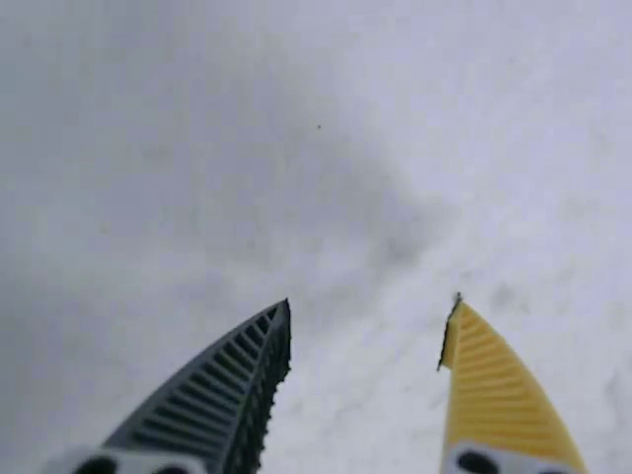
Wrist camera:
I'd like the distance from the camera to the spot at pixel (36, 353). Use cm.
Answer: Approximately 13.2 centimeters.
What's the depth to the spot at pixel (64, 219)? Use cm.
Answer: Approximately 12.9 centimeters.
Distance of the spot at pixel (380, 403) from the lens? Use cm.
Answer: Approximately 14.2 centimeters.
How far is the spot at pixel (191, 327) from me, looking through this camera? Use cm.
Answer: Approximately 13.5 centimeters.
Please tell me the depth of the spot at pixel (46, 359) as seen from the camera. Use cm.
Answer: Approximately 13.2 centimeters.
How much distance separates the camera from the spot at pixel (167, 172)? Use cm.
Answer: Approximately 13.1 centimeters.
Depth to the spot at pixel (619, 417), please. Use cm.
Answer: Approximately 14.9 centimeters.
